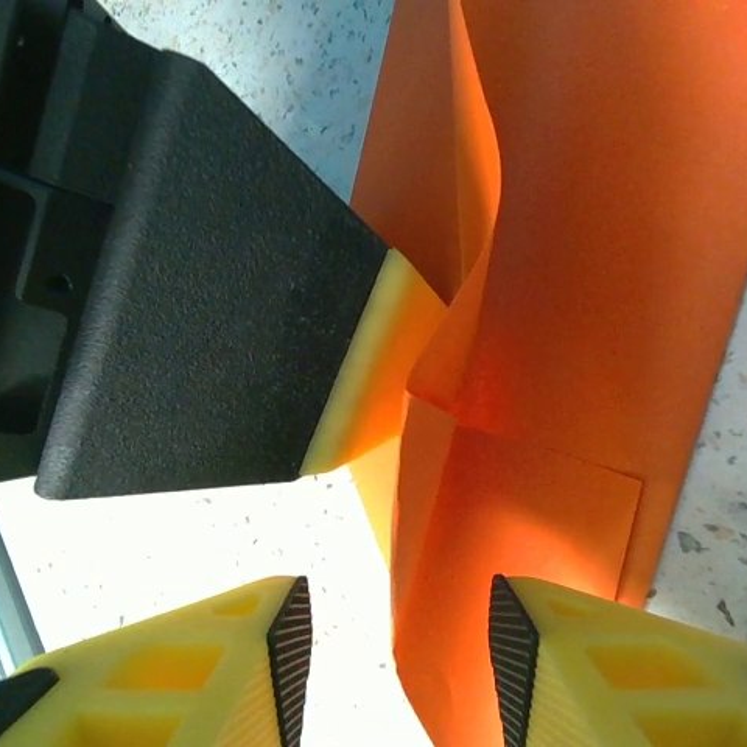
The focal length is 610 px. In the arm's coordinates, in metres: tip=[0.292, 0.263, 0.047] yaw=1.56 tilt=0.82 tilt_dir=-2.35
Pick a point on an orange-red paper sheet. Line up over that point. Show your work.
Orange-red paper sheet: pixel (570, 159)
Where the gripper would land: (518, 560)
Gap right in the picture ≈ 0.015 m
Gap up in the picture ≈ 0.079 m
Picture right, in the arm's axes = (cos(yaw), sin(yaw)) = (cos(1.56), sin(1.56)) = (0.011, 1.000)
Picture up, in the arm's axes = (-sin(yaw), cos(yaw)) = (-1.000, 0.011)
Move = gap right × picture right + gap up × picture up = 0.015 × (0.011, 1.000) + 0.079 × (-1.000, 0.011) = (-0.079, 0.016) m
Target = tip + move = (0.292, 0.263) + (-0.079, 0.016) = (0.213, 0.279) m
Length of the move = √((-0.079)² + 0.016²) = 0.081 m
Lined up before moving (within 0.02 m)? 0.081 ≥ 0.02, so no
